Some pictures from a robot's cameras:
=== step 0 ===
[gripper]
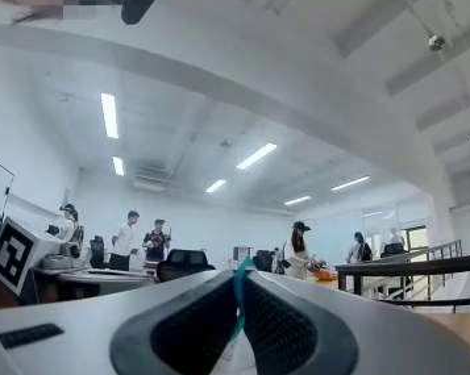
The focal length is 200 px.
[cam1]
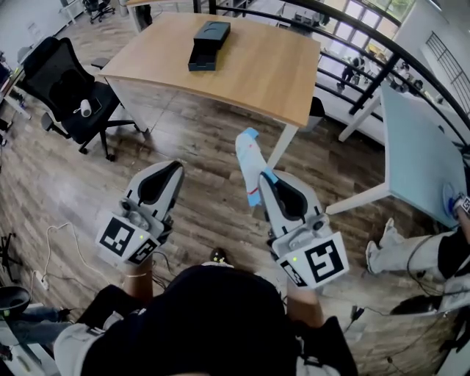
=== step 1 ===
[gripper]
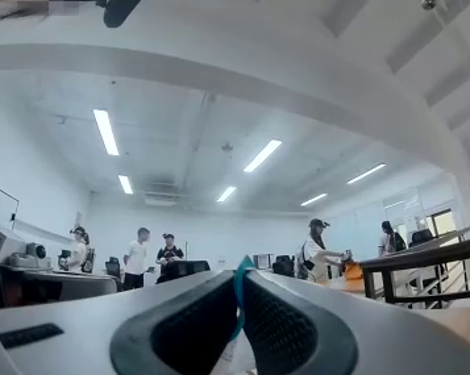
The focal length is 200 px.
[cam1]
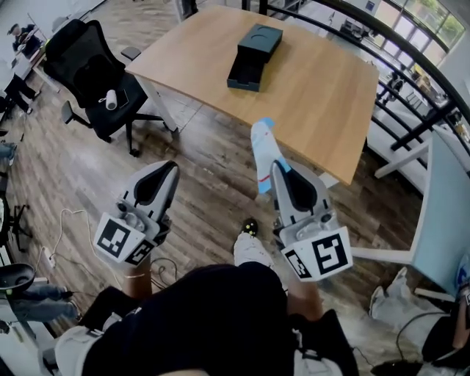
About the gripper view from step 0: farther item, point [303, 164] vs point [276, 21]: point [303, 164]
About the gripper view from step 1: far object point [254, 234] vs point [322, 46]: point [254, 234]
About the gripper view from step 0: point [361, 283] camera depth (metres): 1.18
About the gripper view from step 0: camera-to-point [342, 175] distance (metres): 6.03
